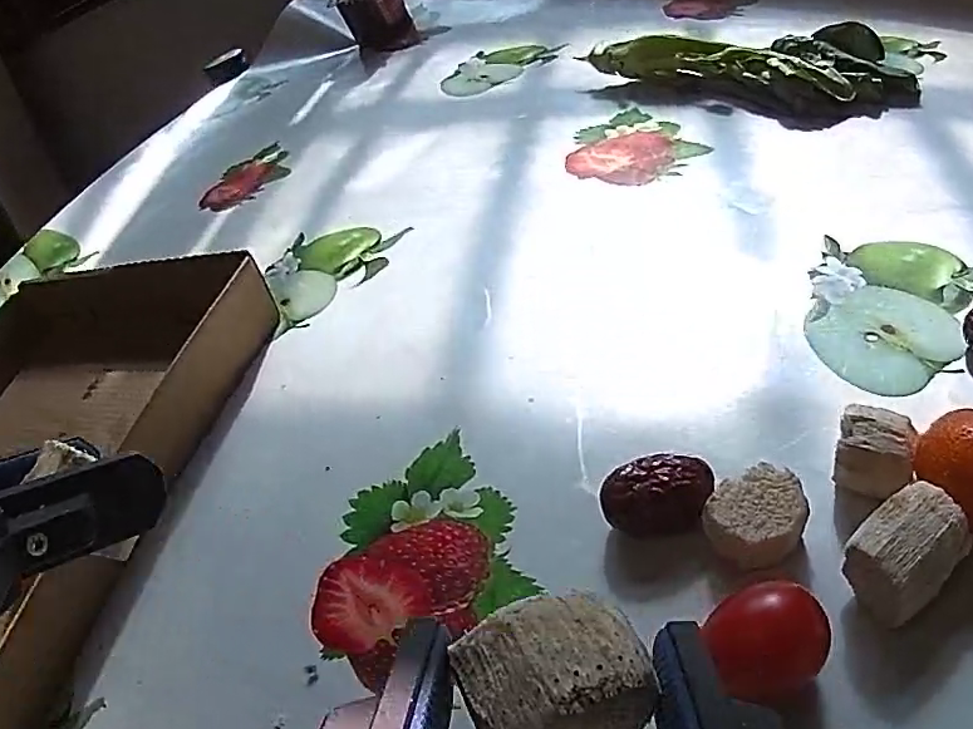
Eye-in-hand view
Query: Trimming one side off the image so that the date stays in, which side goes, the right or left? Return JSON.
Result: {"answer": "left"}
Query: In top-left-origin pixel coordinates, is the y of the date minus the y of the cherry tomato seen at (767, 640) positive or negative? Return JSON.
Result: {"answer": "negative"}
